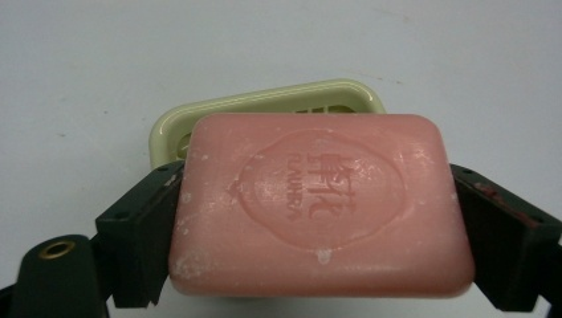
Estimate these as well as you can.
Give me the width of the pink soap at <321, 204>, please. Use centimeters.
4.3 cm
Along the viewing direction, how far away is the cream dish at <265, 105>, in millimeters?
153 mm
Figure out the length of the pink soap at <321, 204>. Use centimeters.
6.6 cm
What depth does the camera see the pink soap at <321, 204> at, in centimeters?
6.4 cm
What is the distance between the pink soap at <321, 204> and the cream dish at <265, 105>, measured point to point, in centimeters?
9.8 cm
